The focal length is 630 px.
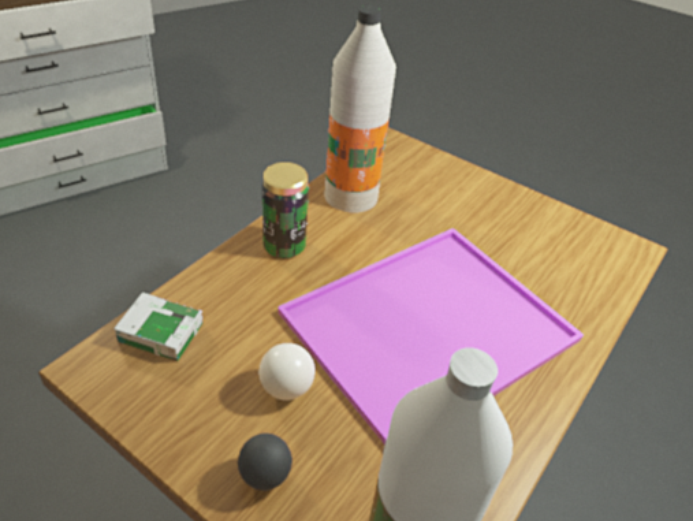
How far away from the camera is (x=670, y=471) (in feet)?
5.69

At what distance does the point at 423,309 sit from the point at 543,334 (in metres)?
0.16

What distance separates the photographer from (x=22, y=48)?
1861mm

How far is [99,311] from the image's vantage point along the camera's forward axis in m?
1.98

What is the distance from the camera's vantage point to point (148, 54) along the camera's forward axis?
2223 mm

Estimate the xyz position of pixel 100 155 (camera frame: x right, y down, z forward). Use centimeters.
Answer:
(-90.6, -38.7, 227.3)

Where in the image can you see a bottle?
(438, 472)

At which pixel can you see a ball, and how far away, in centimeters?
[286, 371], 70.1 centimeters

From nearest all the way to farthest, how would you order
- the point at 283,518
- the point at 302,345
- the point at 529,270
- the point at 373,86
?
1. the point at 283,518
2. the point at 302,345
3. the point at 373,86
4. the point at 529,270

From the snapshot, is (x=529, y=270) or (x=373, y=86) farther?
(x=529, y=270)

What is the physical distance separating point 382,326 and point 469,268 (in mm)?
180

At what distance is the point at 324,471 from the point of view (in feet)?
2.23

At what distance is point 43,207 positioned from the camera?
2.33 meters

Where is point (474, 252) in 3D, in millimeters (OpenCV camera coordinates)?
(193, -12, 948)

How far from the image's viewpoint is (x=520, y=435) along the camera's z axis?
2.404 ft

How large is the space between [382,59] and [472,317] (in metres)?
0.37

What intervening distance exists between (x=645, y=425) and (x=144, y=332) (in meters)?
1.59

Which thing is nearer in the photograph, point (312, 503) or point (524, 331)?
point (312, 503)

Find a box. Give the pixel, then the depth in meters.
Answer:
(159, 327), 0.772 meters

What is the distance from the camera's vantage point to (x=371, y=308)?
2.806 ft
